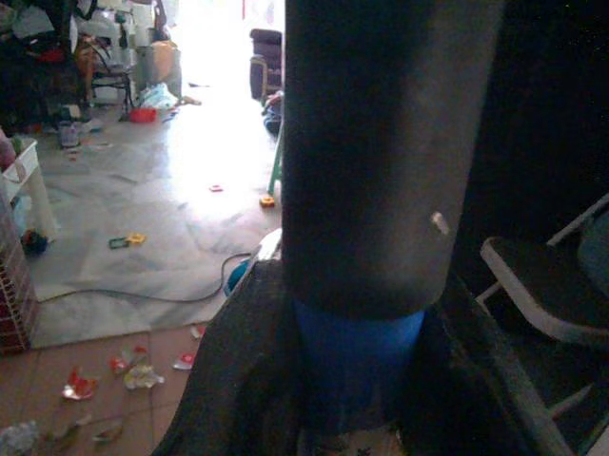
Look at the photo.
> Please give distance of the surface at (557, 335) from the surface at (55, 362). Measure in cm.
122.3 cm or so.
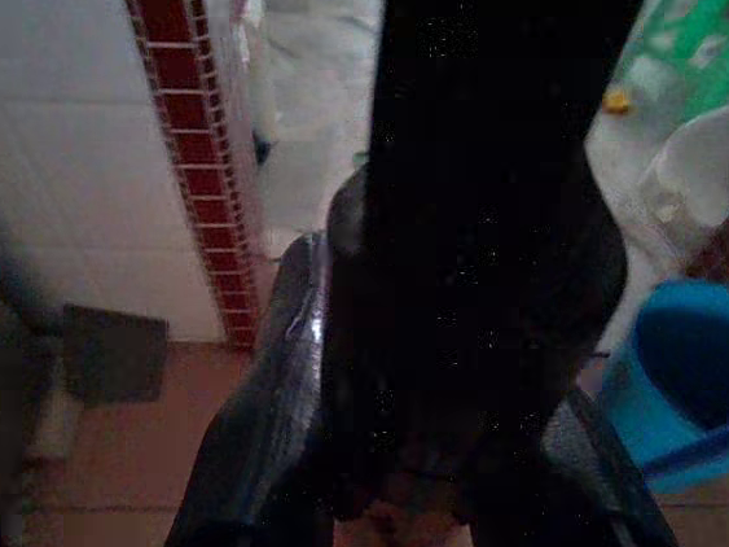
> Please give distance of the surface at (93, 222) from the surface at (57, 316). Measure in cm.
25.5 cm or so.
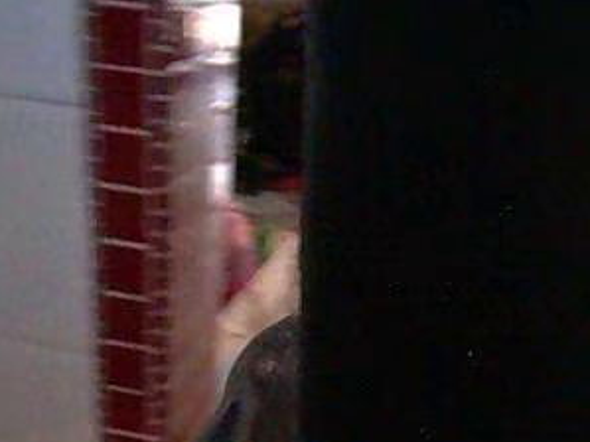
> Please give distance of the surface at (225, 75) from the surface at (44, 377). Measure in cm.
34.5 cm or so.
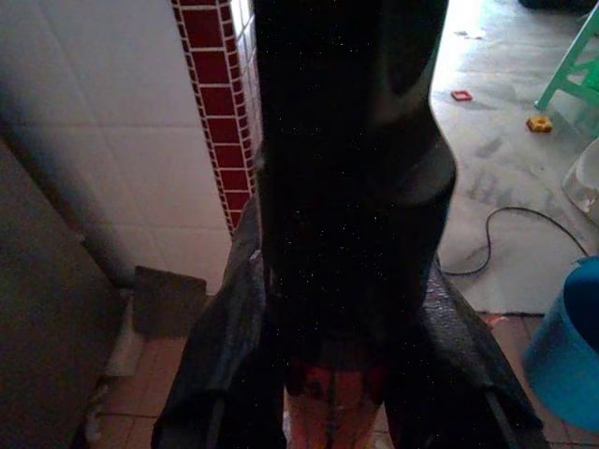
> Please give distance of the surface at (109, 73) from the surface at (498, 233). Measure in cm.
100.1 cm or so.
